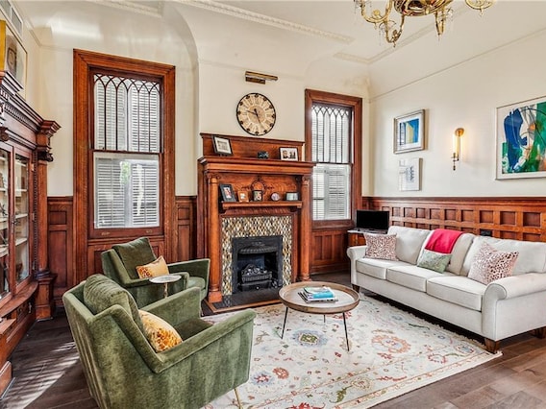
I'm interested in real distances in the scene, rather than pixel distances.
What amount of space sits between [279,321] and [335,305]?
3.11 ft

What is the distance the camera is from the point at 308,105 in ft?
18.5

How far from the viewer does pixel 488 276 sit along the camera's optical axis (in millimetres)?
3225

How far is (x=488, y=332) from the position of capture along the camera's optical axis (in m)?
2.92

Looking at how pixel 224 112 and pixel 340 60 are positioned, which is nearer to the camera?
pixel 224 112

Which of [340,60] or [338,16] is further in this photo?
[340,60]

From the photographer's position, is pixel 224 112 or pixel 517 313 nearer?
pixel 517 313

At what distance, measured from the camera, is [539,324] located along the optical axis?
10.4ft

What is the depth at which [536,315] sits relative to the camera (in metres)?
3.14

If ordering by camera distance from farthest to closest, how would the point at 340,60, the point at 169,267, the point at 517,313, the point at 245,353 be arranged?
1. the point at 340,60
2. the point at 169,267
3. the point at 517,313
4. the point at 245,353

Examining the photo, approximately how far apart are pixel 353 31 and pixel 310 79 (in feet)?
3.96

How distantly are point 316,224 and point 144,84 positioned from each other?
142 inches

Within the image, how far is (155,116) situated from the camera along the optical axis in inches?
183

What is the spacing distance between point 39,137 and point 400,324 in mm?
4650

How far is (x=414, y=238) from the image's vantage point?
174 inches

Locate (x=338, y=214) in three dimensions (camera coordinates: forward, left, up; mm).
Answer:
(6061, -1242, -191)

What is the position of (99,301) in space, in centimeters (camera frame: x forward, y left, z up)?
(168, 93, -52)

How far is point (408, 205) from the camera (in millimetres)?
5489

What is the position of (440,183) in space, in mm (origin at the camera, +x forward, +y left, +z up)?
(4953, -2574, 318)

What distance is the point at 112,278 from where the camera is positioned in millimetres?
3252

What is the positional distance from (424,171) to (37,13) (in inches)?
223

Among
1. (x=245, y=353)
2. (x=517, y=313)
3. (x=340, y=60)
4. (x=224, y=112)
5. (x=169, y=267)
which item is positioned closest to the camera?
(x=245, y=353)

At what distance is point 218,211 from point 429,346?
287 centimetres
